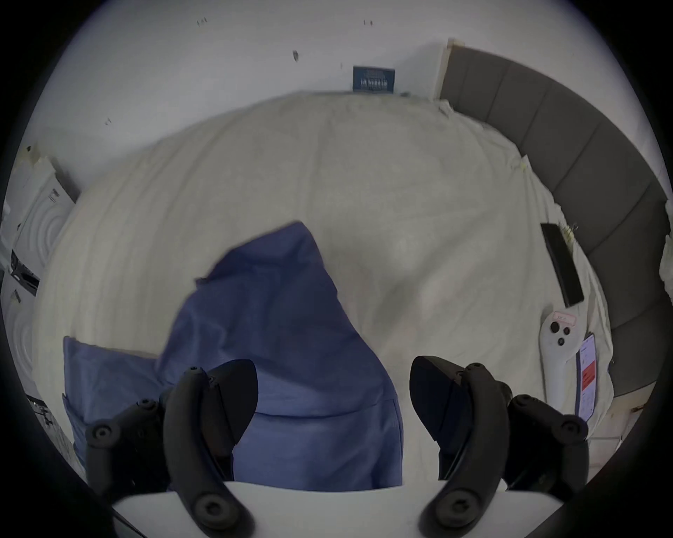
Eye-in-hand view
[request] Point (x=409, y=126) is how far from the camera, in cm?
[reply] 35.0 cm
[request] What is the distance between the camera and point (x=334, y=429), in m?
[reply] 0.120 m
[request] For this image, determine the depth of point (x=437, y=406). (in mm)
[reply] 73 mm
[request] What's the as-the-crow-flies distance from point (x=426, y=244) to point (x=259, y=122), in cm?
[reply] 49.4 cm
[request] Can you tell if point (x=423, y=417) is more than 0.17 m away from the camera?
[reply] nope
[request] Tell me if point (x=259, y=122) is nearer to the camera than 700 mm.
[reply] yep
